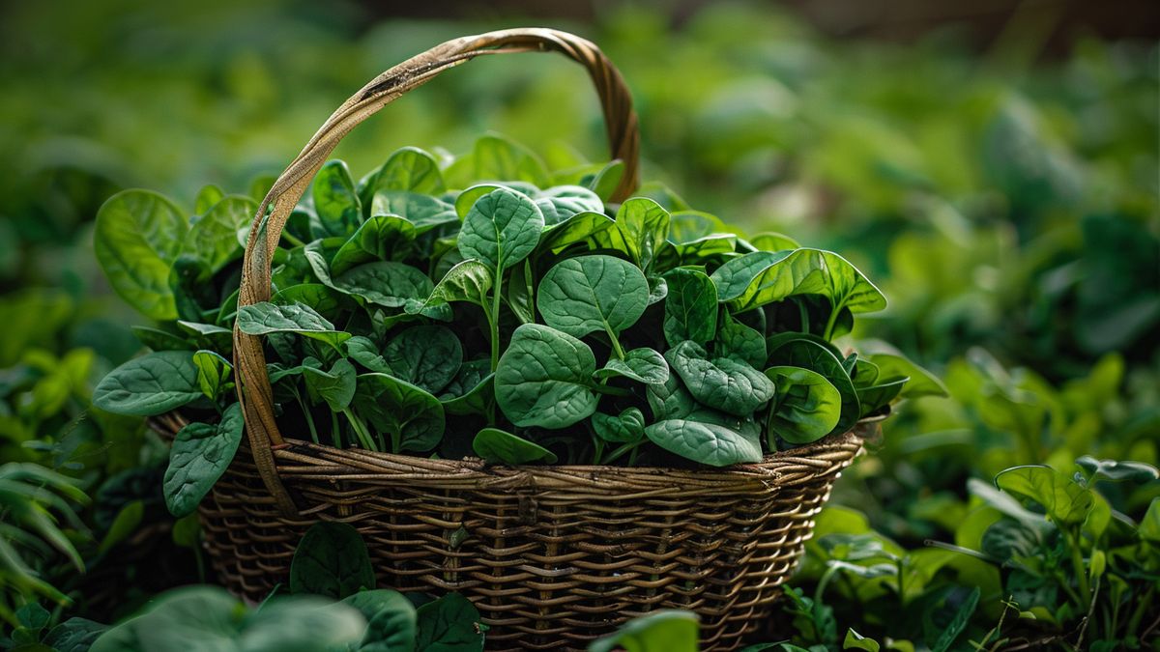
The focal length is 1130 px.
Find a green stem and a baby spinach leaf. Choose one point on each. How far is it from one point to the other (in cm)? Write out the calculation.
Green stem: pixel (495, 318), depth ~ 45.7 cm
Baby spinach leaf: pixel (140, 248), depth ~ 52.2 cm
Gap across the image ~ 17.2 cm
Depth gap = 52.2 - 45.7 = 6.5 cm
Total distance = sqrt(gap across the image**2 + depth gap**2) = sqrt(17.2**2 + 6.5**2) = 18.4 cm
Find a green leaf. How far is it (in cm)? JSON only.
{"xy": [796, 280], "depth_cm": 46.6}
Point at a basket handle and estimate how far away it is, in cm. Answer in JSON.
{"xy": [327, 143], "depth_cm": 44.3}
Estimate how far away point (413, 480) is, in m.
0.427
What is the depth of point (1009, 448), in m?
0.641
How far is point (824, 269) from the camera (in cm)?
46.4
